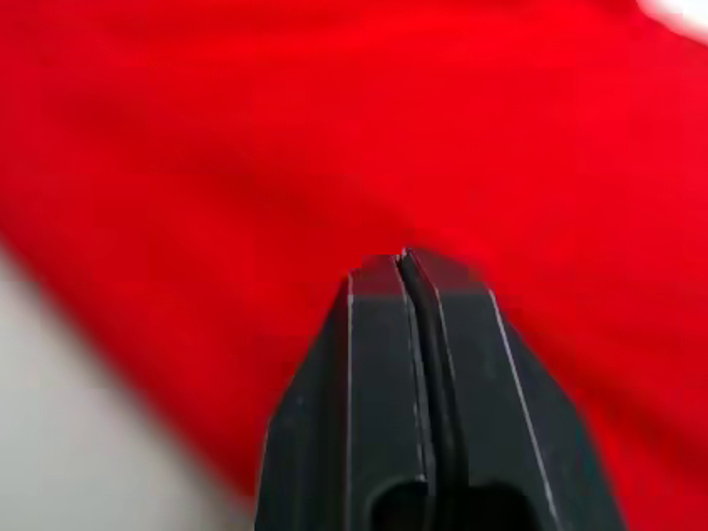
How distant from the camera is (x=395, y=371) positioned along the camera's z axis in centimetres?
6.4

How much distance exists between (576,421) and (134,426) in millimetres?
75

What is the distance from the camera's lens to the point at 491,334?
0.07 m

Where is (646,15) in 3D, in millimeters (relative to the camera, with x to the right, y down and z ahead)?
(120, -102, 262)

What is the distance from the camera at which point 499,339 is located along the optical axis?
6.8 centimetres

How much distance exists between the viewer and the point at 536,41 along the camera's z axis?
0.23 meters

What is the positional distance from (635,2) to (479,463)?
26.7cm

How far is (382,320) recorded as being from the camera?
6.9 centimetres

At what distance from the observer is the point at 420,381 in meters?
0.06

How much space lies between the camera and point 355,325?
2.67 inches

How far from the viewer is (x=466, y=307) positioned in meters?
0.07

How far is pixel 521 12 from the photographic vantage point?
0.810 feet

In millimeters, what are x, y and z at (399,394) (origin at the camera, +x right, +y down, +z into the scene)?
(4, 12, 62)

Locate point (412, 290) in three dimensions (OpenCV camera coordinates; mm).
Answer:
(7, 3, 76)
